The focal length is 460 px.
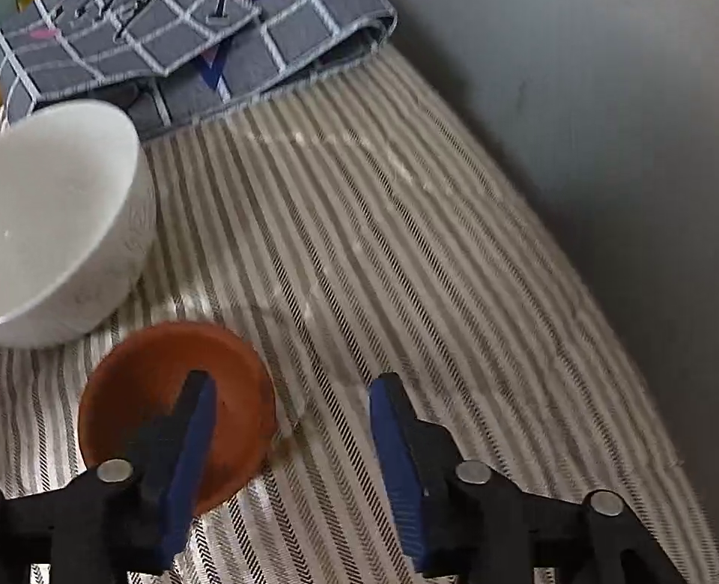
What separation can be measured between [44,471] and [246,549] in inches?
3.72

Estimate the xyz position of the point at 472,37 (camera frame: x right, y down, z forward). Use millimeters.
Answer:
(113, -233, 374)

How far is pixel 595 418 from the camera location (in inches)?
6.61

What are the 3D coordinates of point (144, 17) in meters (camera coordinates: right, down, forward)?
(-0.140, -0.187, 0.246)

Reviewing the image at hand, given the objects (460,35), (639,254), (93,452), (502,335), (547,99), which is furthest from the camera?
(460,35)

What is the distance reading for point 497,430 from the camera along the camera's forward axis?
167 mm

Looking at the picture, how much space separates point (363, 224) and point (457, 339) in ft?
0.227

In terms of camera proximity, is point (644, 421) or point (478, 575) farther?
point (644, 421)

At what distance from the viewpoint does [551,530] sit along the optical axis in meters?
0.072

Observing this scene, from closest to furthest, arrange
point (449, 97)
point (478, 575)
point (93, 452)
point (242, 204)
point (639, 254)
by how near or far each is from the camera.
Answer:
1. point (478, 575)
2. point (93, 452)
3. point (242, 204)
4. point (639, 254)
5. point (449, 97)

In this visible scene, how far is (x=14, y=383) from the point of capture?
0.171 m

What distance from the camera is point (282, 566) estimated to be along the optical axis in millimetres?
142

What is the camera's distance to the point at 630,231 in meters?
0.298

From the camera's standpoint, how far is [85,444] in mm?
132

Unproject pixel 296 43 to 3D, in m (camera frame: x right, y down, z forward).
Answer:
(-0.035, -0.150, 0.248)

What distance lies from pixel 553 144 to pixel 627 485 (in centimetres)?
27.9

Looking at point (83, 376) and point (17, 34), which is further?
point (17, 34)

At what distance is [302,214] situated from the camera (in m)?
0.216

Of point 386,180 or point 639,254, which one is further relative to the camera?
point 639,254

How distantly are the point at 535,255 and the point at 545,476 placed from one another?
0.324 feet

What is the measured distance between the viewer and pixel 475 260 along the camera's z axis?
0.203 m

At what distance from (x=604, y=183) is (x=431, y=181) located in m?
0.173

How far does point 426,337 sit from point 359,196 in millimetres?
78
